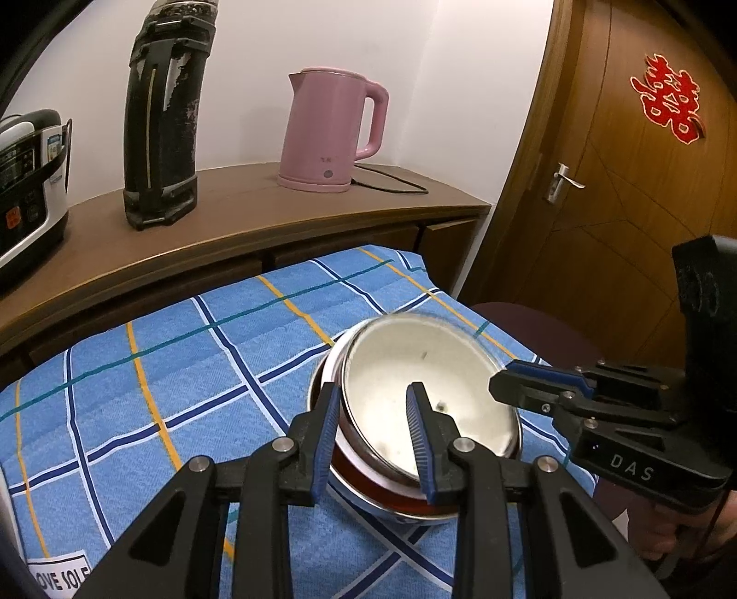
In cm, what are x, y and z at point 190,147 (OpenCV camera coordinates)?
(-23.4, -21.9, 26.0)

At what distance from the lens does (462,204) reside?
649 millimetres

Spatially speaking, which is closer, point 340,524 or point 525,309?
point 340,524

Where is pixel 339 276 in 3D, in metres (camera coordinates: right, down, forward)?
(-0.039, -0.050, 0.344)

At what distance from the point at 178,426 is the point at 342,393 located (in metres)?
0.13

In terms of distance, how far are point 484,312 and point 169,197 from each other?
63.8 cm

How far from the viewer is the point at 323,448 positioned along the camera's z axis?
0.08 metres

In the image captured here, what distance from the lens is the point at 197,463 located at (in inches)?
2.54

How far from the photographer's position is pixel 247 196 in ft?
1.28

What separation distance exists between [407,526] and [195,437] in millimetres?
151

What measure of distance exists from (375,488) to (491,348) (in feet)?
0.78

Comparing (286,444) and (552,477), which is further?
(286,444)

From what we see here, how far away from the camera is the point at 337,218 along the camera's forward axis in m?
0.38

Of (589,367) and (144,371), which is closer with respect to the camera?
(589,367)

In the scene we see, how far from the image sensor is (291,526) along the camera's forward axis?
0.13m

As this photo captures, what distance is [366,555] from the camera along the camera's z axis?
0.12 meters

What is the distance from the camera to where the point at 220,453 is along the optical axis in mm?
151

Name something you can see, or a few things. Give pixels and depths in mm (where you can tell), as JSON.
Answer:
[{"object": "white-lined steel bowl", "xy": [432, 390]}, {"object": "blue checked cloth", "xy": [184, 369], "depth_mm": 188}]
